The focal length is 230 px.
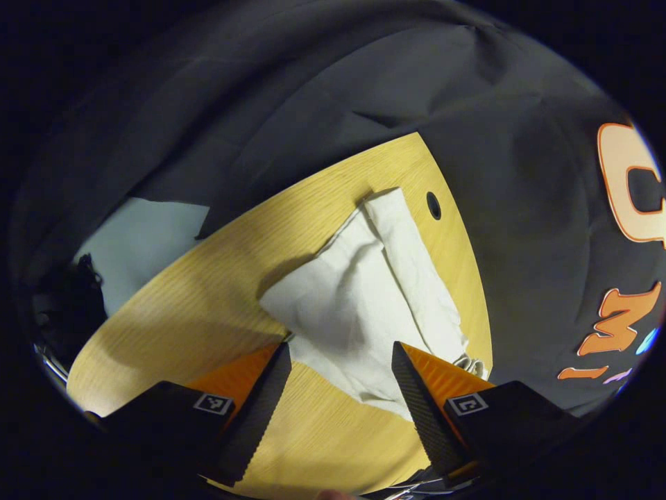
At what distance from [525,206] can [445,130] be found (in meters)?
0.263

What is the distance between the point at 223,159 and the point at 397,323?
0.523 metres

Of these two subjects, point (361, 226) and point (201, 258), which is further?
point (361, 226)

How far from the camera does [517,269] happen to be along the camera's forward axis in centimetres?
44.2

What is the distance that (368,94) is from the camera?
0.274 metres

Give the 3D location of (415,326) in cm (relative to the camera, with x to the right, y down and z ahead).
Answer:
(10.7, 11.2, 25.8)

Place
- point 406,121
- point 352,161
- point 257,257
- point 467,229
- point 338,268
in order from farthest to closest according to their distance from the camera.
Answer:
point 467,229, point 406,121, point 352,161, point 338,268, point 257,257

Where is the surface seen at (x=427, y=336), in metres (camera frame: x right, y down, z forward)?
(0.130, 0.137, 0.268)

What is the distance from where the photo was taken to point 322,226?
7.72 inches

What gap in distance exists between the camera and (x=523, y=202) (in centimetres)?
34.7

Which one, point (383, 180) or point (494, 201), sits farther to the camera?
point (494, 201)

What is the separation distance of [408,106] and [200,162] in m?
0.494

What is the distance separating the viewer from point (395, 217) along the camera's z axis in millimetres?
214

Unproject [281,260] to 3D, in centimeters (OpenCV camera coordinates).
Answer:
(-3.9, 0.9, 16.5)

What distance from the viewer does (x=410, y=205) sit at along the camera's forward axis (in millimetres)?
310

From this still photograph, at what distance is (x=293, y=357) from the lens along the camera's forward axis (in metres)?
0.153

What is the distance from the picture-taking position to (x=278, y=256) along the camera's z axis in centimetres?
16.5

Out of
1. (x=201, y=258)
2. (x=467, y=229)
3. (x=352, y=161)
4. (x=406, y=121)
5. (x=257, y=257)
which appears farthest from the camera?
(x=467, y=229)

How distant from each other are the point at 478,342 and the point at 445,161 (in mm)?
572

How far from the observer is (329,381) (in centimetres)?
16.9

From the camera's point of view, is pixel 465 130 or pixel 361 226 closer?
pixel 361 226

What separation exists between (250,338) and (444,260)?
34.7cm
